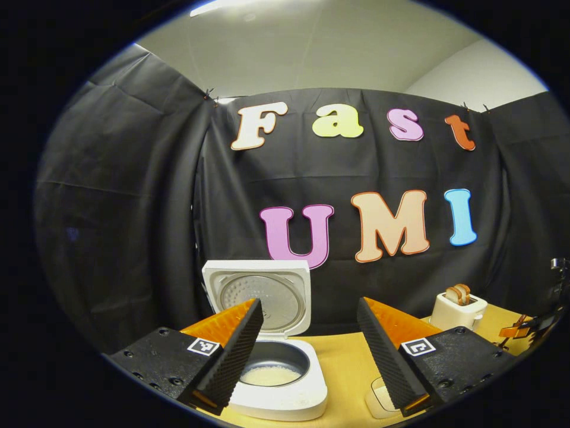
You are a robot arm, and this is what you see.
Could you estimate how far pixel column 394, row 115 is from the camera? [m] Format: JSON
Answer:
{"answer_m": 0.72}
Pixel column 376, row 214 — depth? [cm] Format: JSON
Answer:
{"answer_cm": 68}
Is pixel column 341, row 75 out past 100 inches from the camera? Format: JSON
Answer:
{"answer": false}
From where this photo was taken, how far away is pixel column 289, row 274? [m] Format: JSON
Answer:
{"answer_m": 0.36}
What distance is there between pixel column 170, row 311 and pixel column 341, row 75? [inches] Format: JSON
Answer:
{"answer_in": 101}
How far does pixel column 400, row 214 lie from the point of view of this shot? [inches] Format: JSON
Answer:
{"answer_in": 26}
